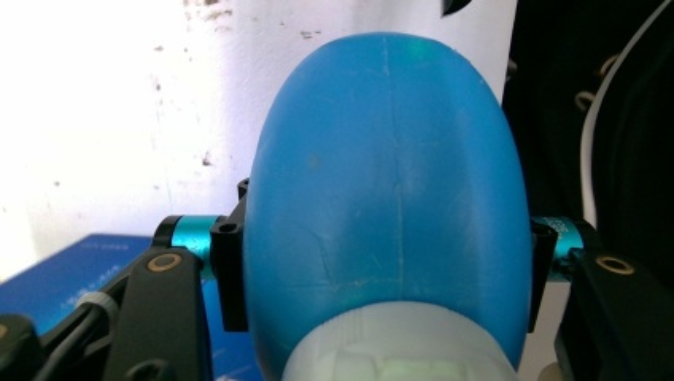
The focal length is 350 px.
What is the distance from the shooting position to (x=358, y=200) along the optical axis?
67 mm

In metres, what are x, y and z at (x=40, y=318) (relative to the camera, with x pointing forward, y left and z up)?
(0.230, 0.199, -0.086)

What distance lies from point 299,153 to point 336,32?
0.237m

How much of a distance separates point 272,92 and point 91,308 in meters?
0.249

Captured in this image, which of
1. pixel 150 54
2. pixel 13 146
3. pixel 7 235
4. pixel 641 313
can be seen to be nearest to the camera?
pixel 641 313

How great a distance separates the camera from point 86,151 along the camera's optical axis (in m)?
0.320

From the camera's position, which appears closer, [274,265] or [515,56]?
[274,265]

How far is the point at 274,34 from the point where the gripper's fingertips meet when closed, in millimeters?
221

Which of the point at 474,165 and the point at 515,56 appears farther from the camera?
the point at 515,56

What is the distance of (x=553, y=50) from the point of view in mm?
356

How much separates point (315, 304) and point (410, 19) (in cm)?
26.4

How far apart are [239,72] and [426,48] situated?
24.3cm

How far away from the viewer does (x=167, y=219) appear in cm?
9.1

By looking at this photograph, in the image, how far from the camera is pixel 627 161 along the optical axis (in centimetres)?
34.1

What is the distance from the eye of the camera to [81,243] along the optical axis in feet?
1.069

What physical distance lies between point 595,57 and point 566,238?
1.237ft

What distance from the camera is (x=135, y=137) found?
0.313m

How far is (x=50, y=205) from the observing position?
340 mm

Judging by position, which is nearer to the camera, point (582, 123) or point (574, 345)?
point (574, 345)

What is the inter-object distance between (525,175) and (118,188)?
431 millimetres

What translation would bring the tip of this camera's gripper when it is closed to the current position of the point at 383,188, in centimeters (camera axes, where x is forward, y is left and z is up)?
(-4.6, 0.0, 0.8)

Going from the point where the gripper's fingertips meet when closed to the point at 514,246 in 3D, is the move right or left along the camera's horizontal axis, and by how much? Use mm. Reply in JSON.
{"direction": "right", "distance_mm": 26}

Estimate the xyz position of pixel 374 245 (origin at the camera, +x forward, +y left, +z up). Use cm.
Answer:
(6.6, -0.7, -1.0)

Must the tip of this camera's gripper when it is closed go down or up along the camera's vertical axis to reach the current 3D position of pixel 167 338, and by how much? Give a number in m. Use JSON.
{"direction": "down", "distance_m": 0.016}

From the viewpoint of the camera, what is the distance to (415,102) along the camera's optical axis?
73 mm

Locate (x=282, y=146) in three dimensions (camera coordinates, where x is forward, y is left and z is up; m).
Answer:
(0.073, 0.012, 0.009)

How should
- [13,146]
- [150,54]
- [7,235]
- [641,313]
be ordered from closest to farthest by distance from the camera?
[641,313] < [150,54] < [13,146] < [7,235]
